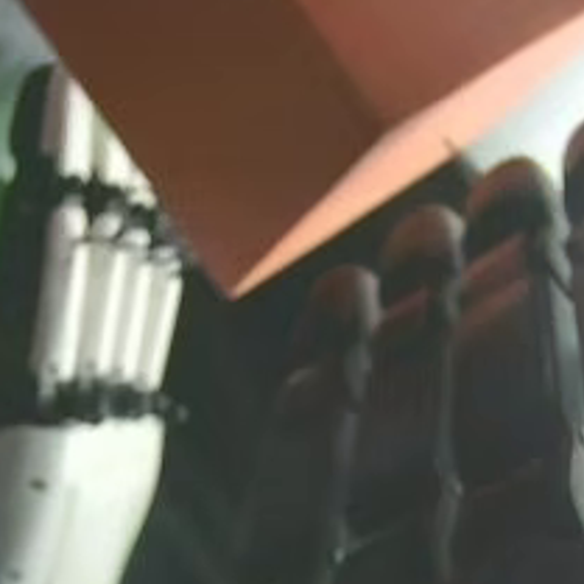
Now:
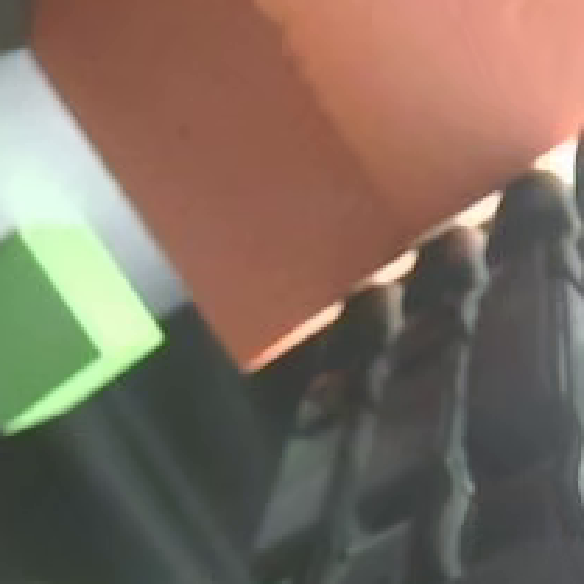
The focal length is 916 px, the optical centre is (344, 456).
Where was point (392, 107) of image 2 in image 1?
[366, 1]
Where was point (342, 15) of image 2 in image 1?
out of view
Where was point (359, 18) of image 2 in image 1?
out of view
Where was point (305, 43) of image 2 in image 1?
out of view
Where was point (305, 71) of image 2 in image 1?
out of view
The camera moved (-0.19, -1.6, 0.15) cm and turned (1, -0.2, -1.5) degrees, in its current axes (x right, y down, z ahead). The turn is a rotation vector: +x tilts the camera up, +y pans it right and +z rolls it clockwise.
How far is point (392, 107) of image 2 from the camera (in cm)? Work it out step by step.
Match in image 1: (366, 1)
Lens distortion: small
Corrected for the turn = (366, 1) rotated by (-1, 0.2, 1.5) degrees = (381, 21)
Disparity in y = 21 - 107 = -86 px
Pixels from centre = 21 - 456 = -435 px
Depth = (focal length * move down - pixels from centre * move ahead) / disparity = (916 * (-1.6) - (-435) * 0.15) / (-86) = (-1465.6 - (-65.25)) / (-86) = -1400.35 / (-86) = 16.3 cm
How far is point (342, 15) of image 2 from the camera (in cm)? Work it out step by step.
Match in image 1: out of view, so can't triangulate
Depth ~ 16.5 cm
